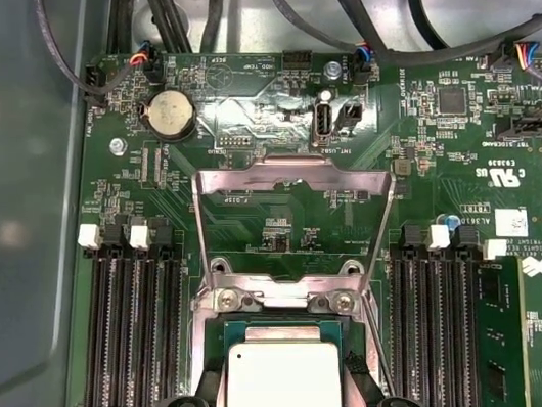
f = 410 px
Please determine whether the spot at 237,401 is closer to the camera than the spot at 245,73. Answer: yes
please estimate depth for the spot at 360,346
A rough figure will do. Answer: about 6 in
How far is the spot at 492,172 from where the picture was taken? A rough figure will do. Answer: about 7 in
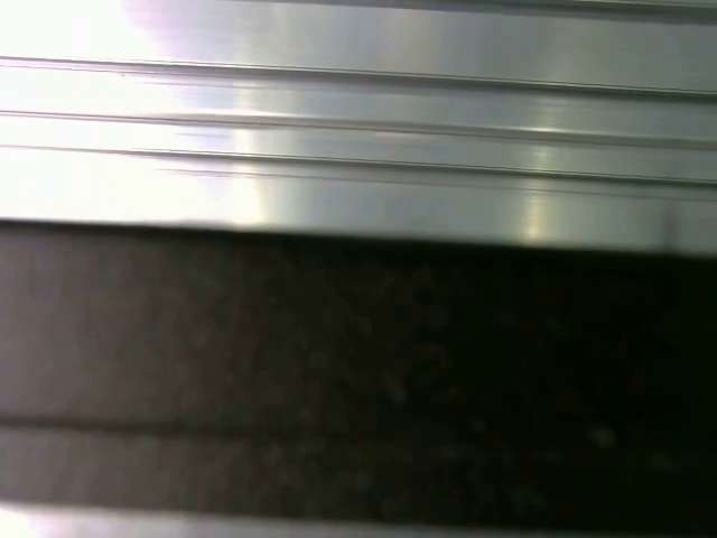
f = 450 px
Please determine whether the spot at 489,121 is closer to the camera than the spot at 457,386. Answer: no
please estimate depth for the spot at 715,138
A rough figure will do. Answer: about 8 in
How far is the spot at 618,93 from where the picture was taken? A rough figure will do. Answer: about 8 in
